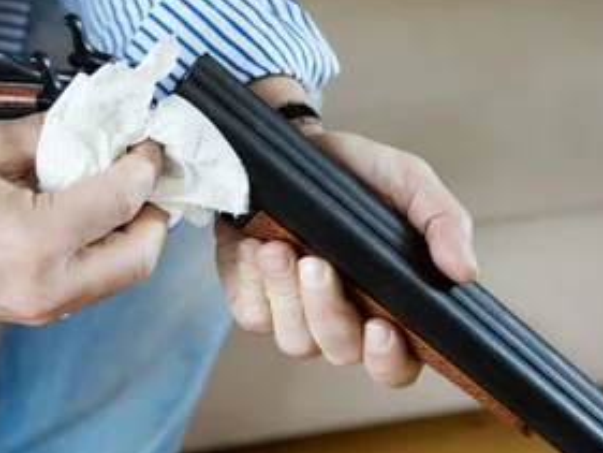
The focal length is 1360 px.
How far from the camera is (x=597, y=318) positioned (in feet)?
4.16

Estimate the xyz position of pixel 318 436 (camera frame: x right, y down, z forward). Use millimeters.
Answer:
(16, 200, 1310)

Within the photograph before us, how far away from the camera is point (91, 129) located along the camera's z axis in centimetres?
64

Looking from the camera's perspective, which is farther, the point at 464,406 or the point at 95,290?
the point at 464,406

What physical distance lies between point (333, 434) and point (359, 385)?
0.37 feet

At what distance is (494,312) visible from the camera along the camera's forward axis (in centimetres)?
70

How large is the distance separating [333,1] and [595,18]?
0.22 m

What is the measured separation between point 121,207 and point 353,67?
46cm

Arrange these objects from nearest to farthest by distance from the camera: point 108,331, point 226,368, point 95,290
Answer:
point 95,290 → point 108,331 → point 226,368

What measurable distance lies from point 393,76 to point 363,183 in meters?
0.37

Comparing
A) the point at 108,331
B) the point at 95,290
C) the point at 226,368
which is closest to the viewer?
the point at 95,290

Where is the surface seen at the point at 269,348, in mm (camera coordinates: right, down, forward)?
(-27, 102, 1144)

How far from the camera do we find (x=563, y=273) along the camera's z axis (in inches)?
48.3

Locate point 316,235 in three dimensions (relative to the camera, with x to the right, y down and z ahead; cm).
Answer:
(1, 0, 67)

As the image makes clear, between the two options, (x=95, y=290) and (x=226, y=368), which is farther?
(x=226, y=368)

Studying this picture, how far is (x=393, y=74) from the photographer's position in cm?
107

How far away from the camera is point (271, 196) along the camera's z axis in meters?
0.66

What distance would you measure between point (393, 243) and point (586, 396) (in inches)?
5.1

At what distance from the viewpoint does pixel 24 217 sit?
0.63 metres

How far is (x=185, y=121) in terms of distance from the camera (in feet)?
2.13

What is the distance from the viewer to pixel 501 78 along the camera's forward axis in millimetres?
1092

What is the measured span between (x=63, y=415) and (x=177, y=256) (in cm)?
16

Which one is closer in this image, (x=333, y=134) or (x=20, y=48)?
(x=333, y=134)
